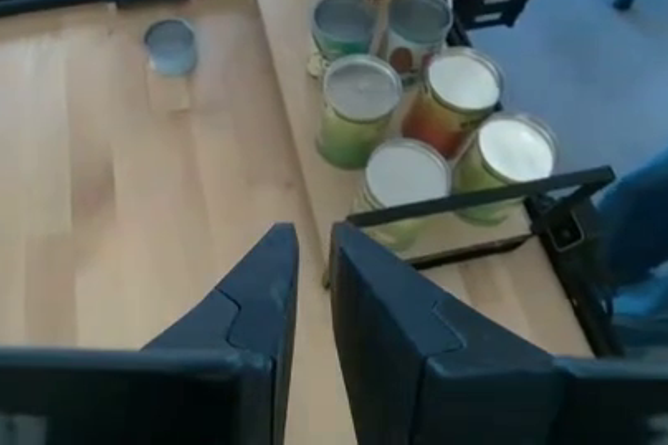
Input: find the forward offset of the cans from the fingertips along the approach axis
Use centimeters.
Output: Approximately 38.2 cm.
Input: How much lateral travel brings the tool tip in line with the cans, in centimeters?
Output: 13.6 cm to the right.
